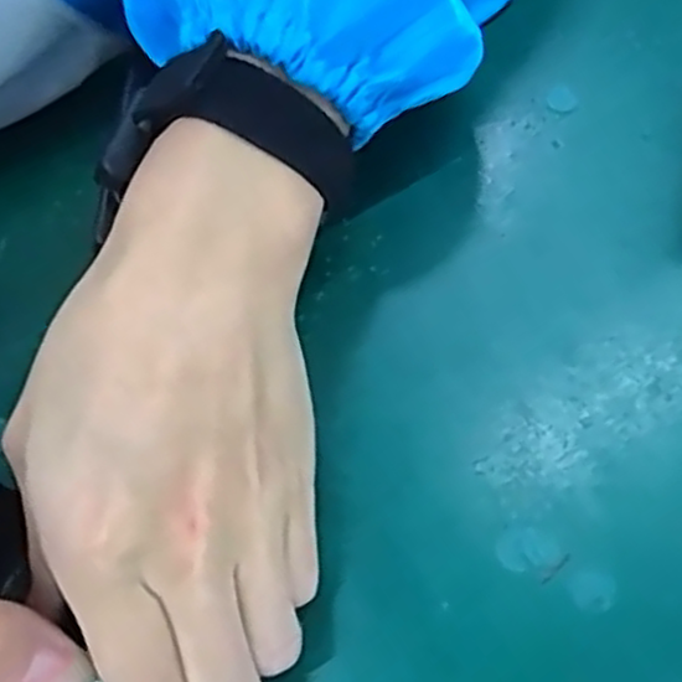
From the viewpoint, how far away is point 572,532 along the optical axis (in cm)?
25.4

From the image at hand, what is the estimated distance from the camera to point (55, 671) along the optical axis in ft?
0.729

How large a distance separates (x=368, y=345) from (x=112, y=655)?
0.393 ft

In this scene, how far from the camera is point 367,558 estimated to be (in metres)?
0.266

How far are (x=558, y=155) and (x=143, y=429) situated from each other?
176 mm

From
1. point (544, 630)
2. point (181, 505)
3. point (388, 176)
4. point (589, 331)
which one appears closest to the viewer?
point (181, 505)

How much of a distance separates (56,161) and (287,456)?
6.25 inches

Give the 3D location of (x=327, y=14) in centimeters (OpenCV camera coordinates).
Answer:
(-0.3, -8.8, 22.3)

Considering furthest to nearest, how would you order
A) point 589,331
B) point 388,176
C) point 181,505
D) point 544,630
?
1. point 388,176
2. point 589,331
3. point 544,630
4. point 181,505

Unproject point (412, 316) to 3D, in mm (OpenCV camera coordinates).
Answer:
(25, -9, 285)

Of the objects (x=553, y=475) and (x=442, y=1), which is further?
(x=553, y=475)

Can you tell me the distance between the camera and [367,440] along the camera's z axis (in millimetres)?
274

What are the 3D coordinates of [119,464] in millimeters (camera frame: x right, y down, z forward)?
(-53, 29, 212)

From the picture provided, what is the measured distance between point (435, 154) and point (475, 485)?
120mm

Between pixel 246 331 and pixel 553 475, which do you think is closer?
pixel 246 331

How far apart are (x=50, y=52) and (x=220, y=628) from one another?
0.202m

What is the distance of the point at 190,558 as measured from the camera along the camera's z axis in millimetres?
217

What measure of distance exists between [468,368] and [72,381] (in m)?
0.123

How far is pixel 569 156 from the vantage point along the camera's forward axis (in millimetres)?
296

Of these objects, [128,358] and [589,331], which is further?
[589,331]

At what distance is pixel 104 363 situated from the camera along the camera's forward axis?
0.217m

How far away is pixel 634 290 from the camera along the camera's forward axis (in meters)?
0.276

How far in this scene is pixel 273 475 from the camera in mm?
233
